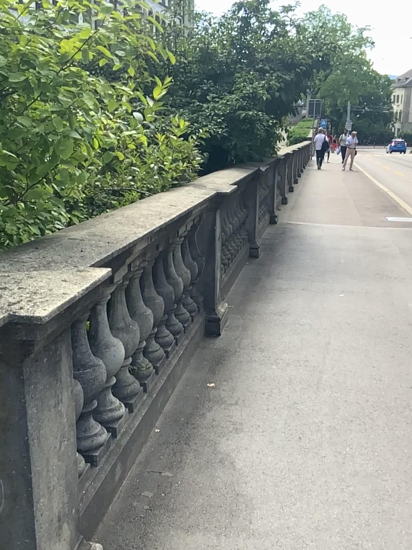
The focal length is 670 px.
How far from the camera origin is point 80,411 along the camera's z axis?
220 centimetres

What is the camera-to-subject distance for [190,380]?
12.7ft

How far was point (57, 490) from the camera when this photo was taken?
1871 mm

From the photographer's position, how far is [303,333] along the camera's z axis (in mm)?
4713

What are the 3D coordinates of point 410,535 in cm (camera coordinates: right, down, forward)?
(76, 96, 248)

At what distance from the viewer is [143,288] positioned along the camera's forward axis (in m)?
3.28

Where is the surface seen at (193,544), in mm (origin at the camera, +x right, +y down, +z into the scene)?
(-45, 958, 2364)

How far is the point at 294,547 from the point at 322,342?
2.28 meters

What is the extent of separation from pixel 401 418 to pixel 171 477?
52.8 inches

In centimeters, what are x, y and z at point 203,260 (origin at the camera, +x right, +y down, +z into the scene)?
(-2, -10, 465)

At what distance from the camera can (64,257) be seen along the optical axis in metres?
1.98

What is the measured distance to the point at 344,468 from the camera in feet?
9.62

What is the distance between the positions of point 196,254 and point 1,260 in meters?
2.64

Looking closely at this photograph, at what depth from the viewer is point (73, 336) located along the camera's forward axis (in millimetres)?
2036

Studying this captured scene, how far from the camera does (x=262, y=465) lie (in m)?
2.93

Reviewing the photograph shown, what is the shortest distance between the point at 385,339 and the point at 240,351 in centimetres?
105
